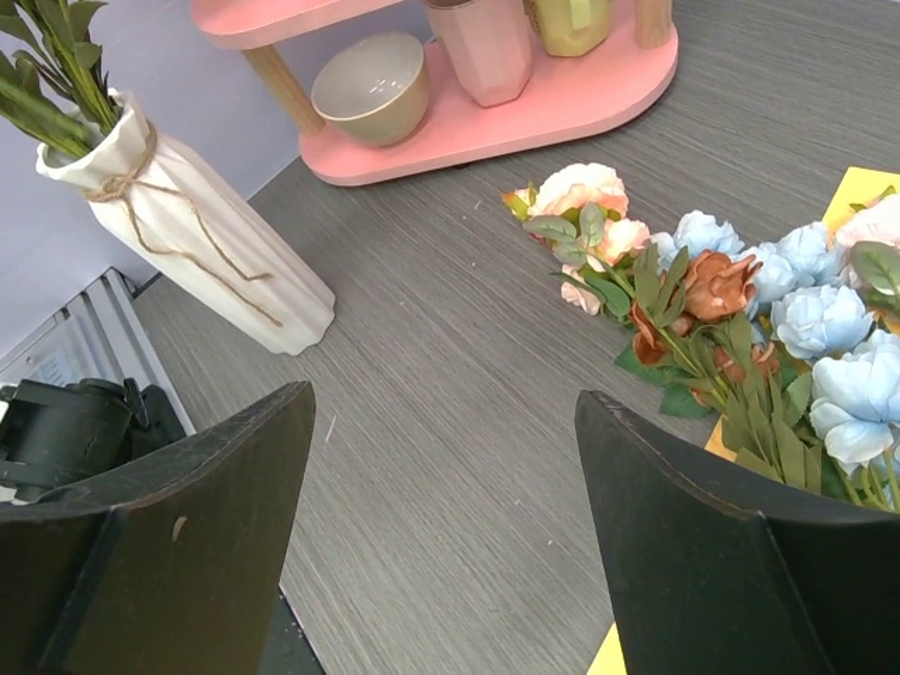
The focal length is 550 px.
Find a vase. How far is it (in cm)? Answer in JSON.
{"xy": [151, 190], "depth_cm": 33.8}
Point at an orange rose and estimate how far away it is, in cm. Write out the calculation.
Location: (720, 288)
Opposite edges: (687, 284), (756, 291)
Size in pixels = √((756 - 687)² + (291 - 284)²) = 69 px
Physical size ≈ 3.8 cm
Distance = focal length × physical size / size in pixels = 550 × 3.8 / 69 = 30.3 cm
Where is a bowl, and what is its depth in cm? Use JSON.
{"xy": [370, 90], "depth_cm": 54.5}
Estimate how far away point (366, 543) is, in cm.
40.3
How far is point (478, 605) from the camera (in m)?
0.358
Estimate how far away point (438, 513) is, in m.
0.395
